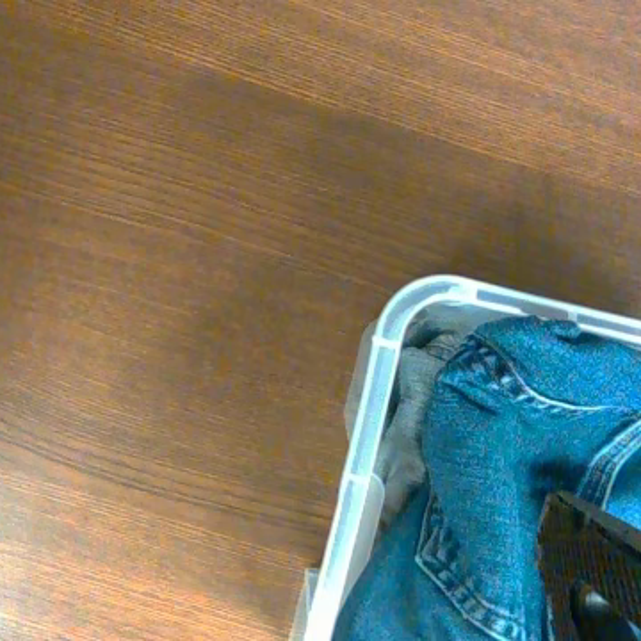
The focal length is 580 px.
<question>In this image, is the jeans at 567,412 less than 10 in from the tips of the fingers? Format: JSON</question>
<answer>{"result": true}</answer>
